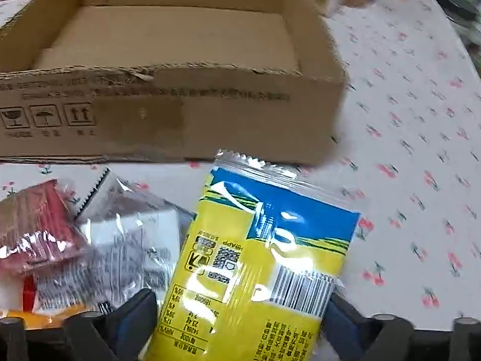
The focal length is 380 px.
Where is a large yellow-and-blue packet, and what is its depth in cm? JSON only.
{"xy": [263, 253], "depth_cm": 13.0}
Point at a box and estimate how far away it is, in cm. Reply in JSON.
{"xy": [106, 83], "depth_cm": 19.6}
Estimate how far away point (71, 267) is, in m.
0.180
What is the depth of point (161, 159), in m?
0.252
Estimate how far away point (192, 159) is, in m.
0.261
